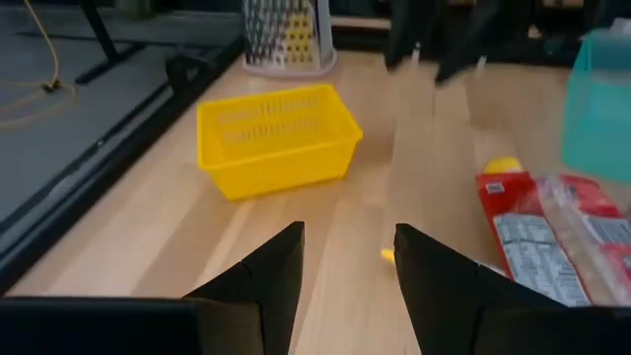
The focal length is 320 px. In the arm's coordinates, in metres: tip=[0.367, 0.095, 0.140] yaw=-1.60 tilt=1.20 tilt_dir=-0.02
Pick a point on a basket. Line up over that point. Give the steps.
Basket: pixel (277, 143)
Going straight down, the gripper lands: below the image
Error right in the image: about -0.064 m
Error up in the image: about 0.252 m
Image right, in the arm's axes = (cos(yaw), sin(yaw)) = (cos(-1.60), sin(-1.60)) = (-0.029, -1.000)
Image up, in the arm's axes = (-sin(yaw), cos(yaw)) = (1.000, -0.029)
Move = error right * image right + error up * image up = -0.064 * (-0.029, -1.000) + 0.252 * (1.000, -0.029) = (0.254, 0.057) m
New position = tip + move = (0.367, 0.095) + (0.254, 0.057) = (0.621, 0.152) m
Length of the move = sqrt(0.254^2 + 0.057^2) = 0.260 m
Lined up to begin with (within 0.02 m)? 0.260 >= 0.02, so no
